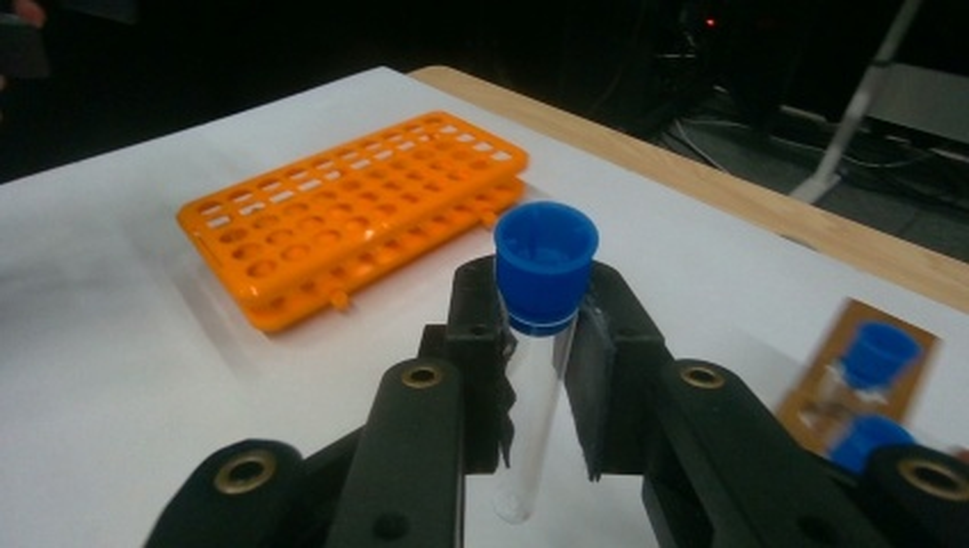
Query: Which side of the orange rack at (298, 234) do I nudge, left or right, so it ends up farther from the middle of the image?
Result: right
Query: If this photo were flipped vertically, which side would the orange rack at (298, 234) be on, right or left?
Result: left
